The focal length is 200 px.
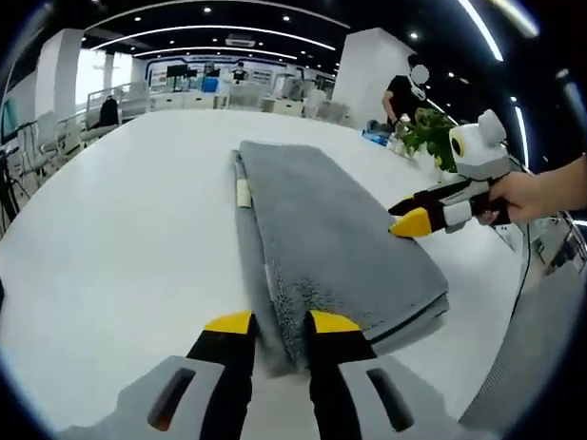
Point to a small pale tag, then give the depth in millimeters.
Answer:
(243,192), 230 millimeters

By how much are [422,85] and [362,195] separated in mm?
1859

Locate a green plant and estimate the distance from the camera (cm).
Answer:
(432, 135), 61.1 cm

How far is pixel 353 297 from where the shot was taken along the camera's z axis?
128 millimetres

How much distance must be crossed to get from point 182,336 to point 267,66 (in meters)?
6.478

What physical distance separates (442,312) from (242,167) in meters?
0.299

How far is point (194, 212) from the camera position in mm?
194

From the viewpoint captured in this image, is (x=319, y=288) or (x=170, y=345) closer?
(x=170, y=345)

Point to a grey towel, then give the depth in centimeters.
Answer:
(325, 238), 17.3 centimeters

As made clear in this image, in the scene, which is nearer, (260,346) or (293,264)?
(260,346)

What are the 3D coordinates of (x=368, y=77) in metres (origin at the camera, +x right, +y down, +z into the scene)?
(1.269, -2.379, 2.572)

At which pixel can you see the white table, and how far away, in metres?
(126, 238), 0.140 metres

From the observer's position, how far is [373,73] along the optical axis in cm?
249.4

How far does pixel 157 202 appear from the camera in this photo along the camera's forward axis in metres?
0.192

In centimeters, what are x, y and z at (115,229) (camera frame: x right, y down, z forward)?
(-17.8, 0.9, 14.3)

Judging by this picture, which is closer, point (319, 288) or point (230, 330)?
point (230, 330)

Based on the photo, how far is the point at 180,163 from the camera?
0.280 meters

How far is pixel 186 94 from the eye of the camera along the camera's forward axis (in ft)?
6.315

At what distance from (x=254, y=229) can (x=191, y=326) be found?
4.25 inches

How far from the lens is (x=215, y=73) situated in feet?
13.753

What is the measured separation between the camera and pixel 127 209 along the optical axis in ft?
0.556
